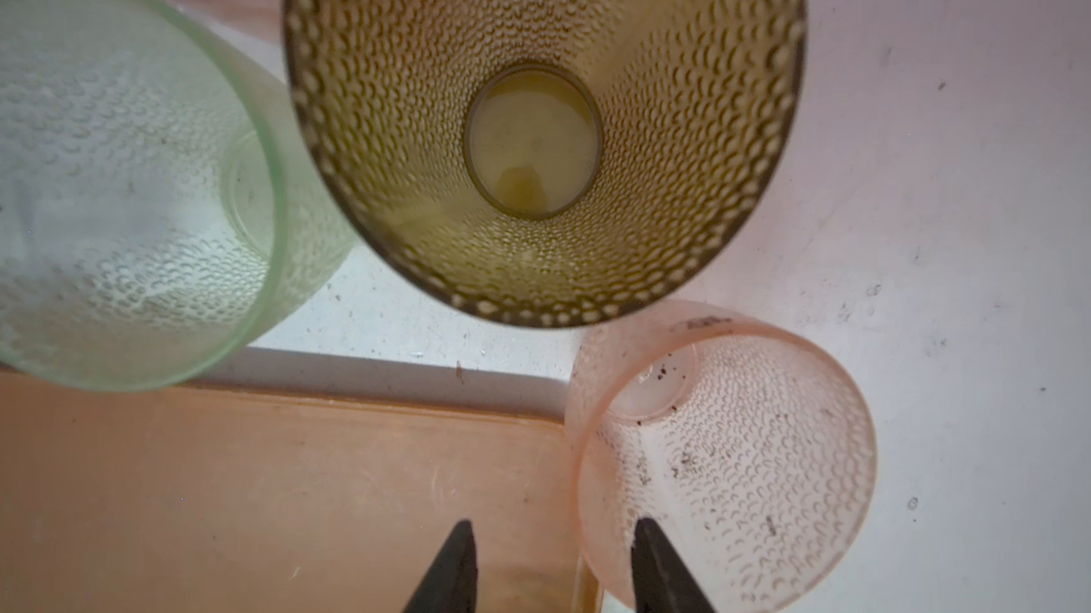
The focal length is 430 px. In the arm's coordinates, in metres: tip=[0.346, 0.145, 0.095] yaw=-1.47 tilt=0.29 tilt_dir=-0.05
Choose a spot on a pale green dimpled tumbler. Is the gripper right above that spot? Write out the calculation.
Pale green dimpled tumbler: at (154, 228)
Going straight down, the gripper lands at: (535, 393)
Gap right in the image ~ -0.116 m
Gap up in the image ~ 0.063 m
Image right, in the arm's axes = (cos(yaw), sin(yaw)) = (cos(-1.47), sin(-1.47)) = (0.101, -0.995)
Image up, in the arm's axes = (-sin(yaw), cos(yaw)) = (0.995, 0.101)
Move = gap right * image right + gap up * image up = -0.116 * (0.101, -0.995) + 0.063 * (0.995, 0.101) = (0.051, 0.122) m
Target = tip + move = (0.346, 0.145) + (0.051, 0.122) = (0.397, 0.267) m
Distance to move = sqrt(0.051**2 + 0.122**2) = 0.132 m
Lined up (within 0.02 m)? 0.132 >= 0.02, so no
